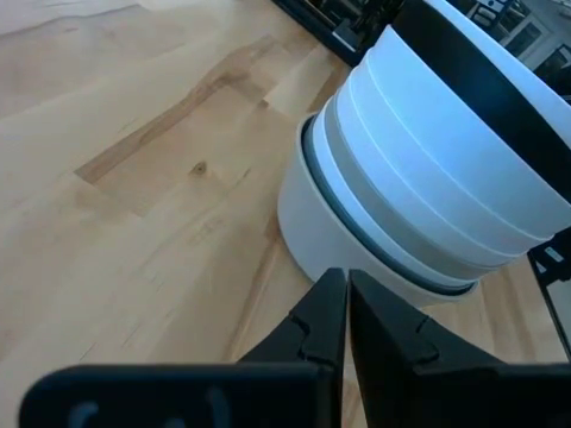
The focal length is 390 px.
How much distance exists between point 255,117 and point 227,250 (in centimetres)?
13.4

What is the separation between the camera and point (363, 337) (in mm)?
82

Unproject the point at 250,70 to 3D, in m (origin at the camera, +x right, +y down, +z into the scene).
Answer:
(-0.030, -0.126, 0.342)

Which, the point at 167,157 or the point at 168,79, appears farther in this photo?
the point at 168,79

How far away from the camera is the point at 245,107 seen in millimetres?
302

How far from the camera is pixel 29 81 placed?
208mm

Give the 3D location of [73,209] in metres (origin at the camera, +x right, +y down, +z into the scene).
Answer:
(-0.094, -0.002, 0.178)

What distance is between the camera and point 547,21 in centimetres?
294.5

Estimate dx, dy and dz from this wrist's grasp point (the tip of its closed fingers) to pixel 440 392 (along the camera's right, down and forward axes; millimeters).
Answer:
(1, 2, -63)

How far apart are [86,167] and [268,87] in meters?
0.191

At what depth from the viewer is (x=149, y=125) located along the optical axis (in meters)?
0.234

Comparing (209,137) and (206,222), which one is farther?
(209,137)

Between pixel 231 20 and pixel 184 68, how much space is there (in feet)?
0.409

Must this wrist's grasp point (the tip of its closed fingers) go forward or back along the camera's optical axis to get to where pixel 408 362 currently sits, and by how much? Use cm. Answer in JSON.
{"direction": "back", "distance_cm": 5.2}

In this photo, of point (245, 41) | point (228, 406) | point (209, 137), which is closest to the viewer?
point (228, 406)

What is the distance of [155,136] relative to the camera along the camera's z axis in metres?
0.232

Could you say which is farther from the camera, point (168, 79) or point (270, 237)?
point (168, 79)

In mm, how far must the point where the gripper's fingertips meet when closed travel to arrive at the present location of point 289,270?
115

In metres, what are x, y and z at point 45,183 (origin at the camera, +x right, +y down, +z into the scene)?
(-0.107, -0.014, 0.178)

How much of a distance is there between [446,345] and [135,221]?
16.2 cm

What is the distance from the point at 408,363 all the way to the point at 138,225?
0.526 ft

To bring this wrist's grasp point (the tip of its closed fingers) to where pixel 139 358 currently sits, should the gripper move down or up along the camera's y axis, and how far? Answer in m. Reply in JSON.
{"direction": "down", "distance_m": 0.037}

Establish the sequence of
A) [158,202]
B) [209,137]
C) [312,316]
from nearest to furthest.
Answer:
1. [312,316]
2. [158,202]
3. [209,137]

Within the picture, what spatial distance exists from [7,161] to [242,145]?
133mm

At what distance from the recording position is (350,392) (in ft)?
0.619

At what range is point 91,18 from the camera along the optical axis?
0.876ft

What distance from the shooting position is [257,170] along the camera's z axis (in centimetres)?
26.1
